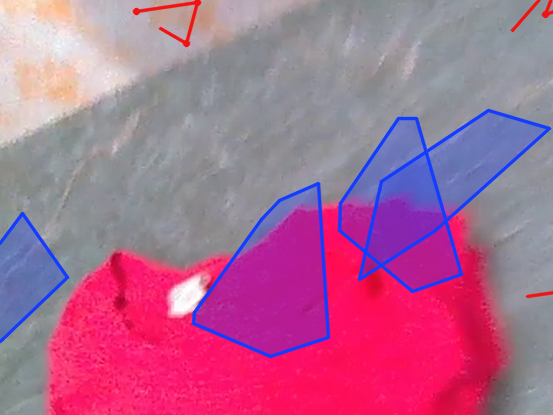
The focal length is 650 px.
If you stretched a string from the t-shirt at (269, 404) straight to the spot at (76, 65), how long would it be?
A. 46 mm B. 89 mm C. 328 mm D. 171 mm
C.
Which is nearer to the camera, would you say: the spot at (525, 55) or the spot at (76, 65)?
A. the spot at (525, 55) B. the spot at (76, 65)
A.
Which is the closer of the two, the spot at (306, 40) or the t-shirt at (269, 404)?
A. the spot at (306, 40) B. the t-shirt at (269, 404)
B.
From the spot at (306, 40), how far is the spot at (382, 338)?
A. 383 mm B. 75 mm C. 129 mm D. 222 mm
D.
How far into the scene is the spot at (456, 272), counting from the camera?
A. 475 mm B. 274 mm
B.
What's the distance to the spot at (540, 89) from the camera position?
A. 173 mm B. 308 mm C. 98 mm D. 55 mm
B.
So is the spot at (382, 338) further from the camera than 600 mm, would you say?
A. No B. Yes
A.
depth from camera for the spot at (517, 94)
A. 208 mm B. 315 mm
B.
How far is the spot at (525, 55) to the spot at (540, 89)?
24 mm
